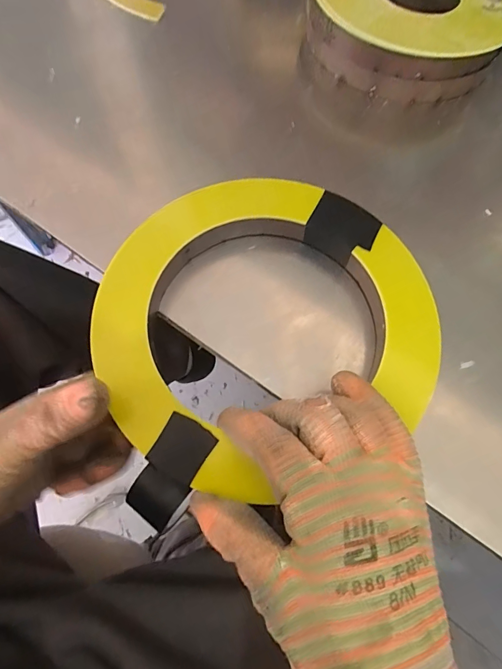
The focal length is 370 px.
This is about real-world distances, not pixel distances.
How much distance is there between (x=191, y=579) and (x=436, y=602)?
0.296 metres

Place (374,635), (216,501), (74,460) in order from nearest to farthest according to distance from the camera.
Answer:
(374,635)
(216,501)
(74,460)

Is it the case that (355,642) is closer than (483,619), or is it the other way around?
(355,642)

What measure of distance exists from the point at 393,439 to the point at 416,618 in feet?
0.244

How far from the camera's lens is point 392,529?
0.507 ft

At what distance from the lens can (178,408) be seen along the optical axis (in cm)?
21.3

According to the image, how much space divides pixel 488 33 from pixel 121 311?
15.18 inches

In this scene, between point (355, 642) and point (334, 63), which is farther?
point (334, 63)

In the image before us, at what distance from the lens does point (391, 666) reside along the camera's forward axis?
0.135 meters

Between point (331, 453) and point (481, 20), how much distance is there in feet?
1.308

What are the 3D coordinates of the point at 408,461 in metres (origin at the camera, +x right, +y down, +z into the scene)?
(0.079, 0.064, 0.188)

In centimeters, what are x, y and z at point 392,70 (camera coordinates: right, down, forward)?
(12.4, -23.2, 32.8)

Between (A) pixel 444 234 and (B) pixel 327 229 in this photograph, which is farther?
(A) pixel 444 234

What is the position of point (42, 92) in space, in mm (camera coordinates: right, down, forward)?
(-294, -342, 528)

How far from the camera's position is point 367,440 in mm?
181

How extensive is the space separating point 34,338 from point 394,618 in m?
0.335

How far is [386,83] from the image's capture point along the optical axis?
339mm

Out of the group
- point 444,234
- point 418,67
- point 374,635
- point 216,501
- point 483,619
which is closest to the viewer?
point 374,635

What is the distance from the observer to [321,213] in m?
0.271

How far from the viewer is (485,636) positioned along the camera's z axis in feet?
2.706

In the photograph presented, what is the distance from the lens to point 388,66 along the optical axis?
12.85 inches

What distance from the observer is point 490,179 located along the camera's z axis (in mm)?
580
